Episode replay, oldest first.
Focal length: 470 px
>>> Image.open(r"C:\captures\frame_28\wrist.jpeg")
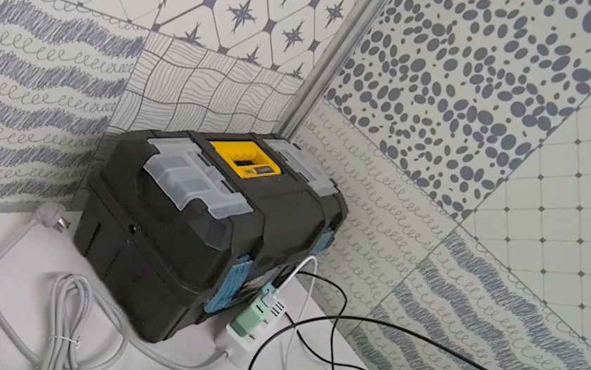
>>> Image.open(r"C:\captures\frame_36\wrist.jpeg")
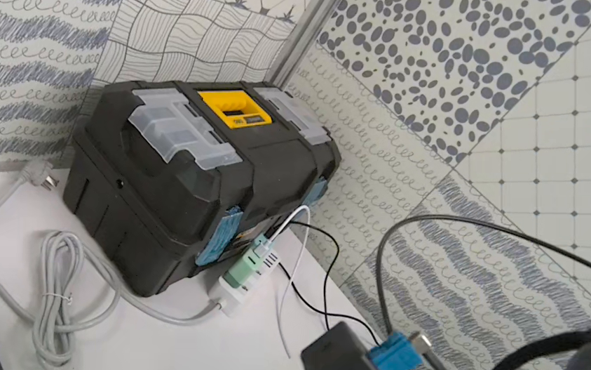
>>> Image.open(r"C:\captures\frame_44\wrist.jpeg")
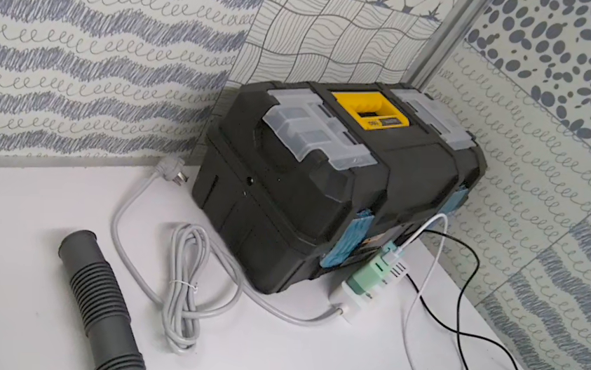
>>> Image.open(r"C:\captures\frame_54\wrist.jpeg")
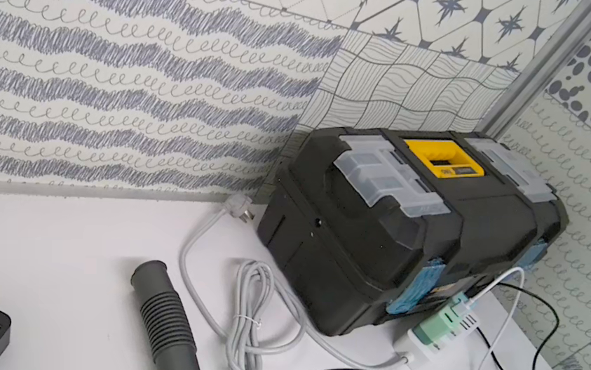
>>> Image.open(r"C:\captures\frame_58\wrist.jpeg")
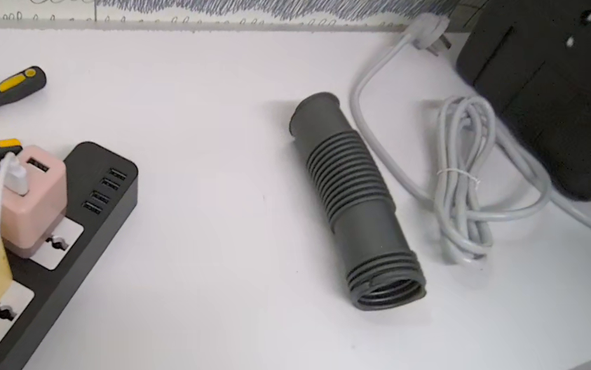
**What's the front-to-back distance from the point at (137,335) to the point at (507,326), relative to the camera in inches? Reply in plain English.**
3.8 inches more distance.

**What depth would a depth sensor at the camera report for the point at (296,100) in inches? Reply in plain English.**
18.1 inches, roughly.

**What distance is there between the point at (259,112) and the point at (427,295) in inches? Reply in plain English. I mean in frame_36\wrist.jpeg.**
It comes to 15.7 inches.

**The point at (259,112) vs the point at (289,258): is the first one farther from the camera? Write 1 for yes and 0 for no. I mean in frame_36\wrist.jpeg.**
0

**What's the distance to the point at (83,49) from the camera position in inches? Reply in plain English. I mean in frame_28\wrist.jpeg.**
Approximately 21.6 inches.

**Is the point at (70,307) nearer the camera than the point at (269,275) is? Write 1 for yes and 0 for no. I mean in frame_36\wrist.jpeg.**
1

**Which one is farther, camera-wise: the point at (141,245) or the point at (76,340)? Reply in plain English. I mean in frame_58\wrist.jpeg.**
It would be the point at (141,245).

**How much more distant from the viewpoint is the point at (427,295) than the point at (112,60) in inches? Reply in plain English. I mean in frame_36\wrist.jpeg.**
Approximately 7.8 inches.

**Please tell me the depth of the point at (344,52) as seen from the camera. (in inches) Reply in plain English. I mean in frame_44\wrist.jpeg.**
Somewhere near 32.0 inches.

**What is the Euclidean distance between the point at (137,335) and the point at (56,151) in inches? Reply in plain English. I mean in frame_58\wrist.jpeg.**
Straight line: 6.2 inches.

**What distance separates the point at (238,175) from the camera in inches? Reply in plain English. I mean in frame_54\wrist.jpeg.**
About 29.4 inches from the camera.

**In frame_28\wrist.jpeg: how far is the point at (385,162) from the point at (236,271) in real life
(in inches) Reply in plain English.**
The distance is about 16.5 inches.

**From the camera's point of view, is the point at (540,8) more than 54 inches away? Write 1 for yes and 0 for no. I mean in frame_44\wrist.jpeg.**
0

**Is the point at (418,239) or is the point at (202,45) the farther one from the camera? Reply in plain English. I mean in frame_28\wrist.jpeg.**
The farther one is the point at (418,239).

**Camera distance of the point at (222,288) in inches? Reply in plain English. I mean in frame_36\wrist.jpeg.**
The depth is 24.9 inches.

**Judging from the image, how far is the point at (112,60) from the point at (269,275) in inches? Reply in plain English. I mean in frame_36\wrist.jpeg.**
The distance is about 15.3 inches.

